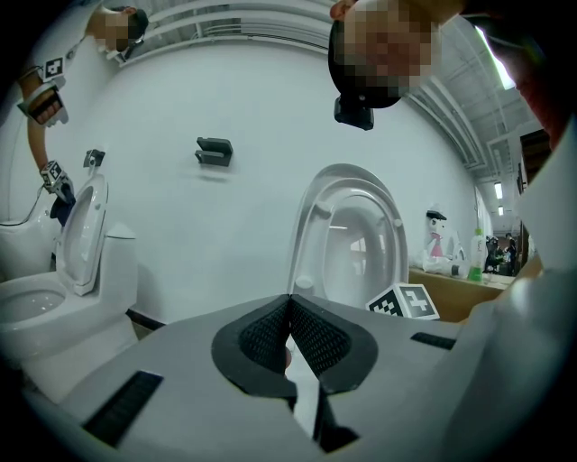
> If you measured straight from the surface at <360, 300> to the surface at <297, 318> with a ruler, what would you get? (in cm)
Roughly 37.9 cm in a straight line.
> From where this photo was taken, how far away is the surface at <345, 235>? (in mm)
Roughly 413 mm.
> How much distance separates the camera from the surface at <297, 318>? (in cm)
Roughly 9.5 cm from the viewpoint.
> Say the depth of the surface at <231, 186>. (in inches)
It's 25.6 in away.
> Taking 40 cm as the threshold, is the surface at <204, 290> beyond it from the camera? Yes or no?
yes
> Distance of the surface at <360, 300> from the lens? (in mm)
It's about 367 mm away.
